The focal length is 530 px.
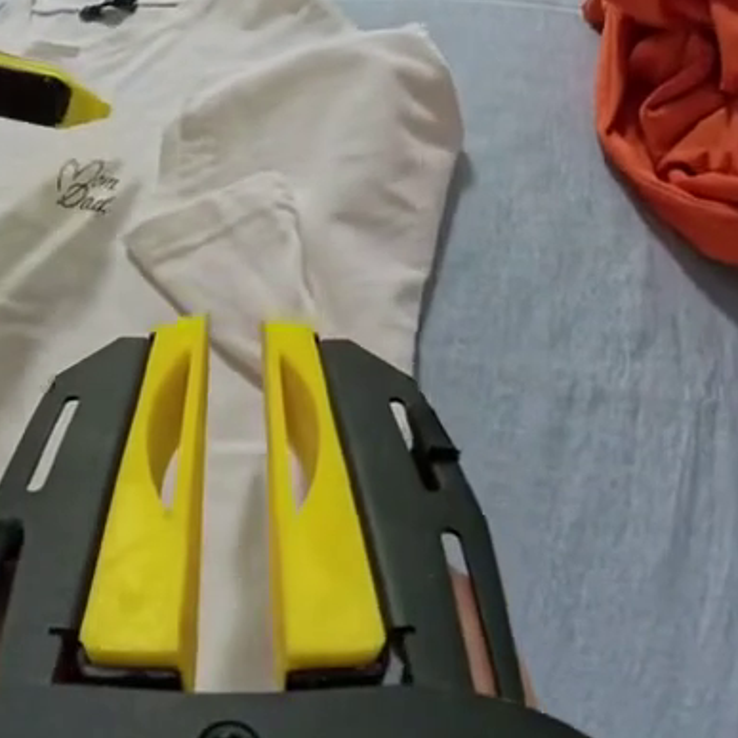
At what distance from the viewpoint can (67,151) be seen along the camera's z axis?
0.29 metres

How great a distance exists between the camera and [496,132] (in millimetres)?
298

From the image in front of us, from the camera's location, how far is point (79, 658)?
55 mm

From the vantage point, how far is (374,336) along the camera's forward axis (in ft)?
0.76

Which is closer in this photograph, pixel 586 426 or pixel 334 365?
pixel 334 365

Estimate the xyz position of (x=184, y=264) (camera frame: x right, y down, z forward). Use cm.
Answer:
(-9.3, -5.3, 25.3)

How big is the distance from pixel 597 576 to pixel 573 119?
25.8 cm

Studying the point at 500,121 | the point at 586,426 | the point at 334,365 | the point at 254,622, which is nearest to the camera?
the point at 334,365

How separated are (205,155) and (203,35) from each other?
0.15 metres

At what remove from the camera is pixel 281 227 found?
0.25 m

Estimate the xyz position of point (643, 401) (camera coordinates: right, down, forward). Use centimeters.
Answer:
(12.9, 1.6, 23.8)

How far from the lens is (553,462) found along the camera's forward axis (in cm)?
22.6

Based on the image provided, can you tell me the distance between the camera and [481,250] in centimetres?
26.6

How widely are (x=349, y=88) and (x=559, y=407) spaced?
192 millimetres

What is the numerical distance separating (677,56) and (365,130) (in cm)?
20.1

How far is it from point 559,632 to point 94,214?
0.32 meters

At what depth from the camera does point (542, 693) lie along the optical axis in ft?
0.62

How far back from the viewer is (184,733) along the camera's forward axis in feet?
0.15

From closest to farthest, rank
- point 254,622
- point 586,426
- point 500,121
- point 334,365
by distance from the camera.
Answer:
point 334,365, point 254,622, point 586,426, point 500,121

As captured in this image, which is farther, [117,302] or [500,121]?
[500,121]

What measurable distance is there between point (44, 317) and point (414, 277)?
0.634ft

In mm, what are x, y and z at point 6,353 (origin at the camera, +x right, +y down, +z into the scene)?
(-190, -7, 236)

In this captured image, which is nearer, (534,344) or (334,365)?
(334,365)
